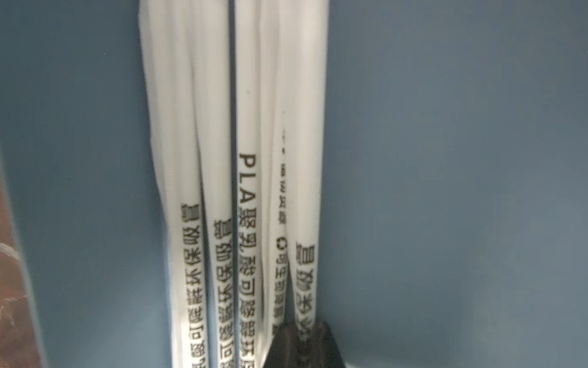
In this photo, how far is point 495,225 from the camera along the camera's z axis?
0.075m

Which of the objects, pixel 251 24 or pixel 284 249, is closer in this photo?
pixel 251 24

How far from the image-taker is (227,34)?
0.080m

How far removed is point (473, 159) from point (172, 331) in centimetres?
12.8

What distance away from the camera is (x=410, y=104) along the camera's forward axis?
7.3cm

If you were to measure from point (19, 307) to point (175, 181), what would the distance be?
0.495 ft

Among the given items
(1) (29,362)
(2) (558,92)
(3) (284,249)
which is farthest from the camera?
(1) (29,362)

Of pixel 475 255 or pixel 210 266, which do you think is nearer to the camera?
pixel 475 255

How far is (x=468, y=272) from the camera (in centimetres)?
8.1

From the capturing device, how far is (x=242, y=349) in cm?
11.7

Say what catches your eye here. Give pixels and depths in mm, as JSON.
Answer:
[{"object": "box", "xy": [521, 142], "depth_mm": 68}]

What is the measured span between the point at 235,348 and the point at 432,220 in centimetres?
9.1

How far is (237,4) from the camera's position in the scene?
7.6cm

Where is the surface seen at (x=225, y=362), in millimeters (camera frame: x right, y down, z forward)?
(-28, 67, 121)

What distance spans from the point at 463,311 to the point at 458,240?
0.021 metres

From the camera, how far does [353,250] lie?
0.091 meters

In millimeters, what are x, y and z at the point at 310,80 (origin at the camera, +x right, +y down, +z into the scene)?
(4, -26, 76)

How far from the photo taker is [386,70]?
7.2cm
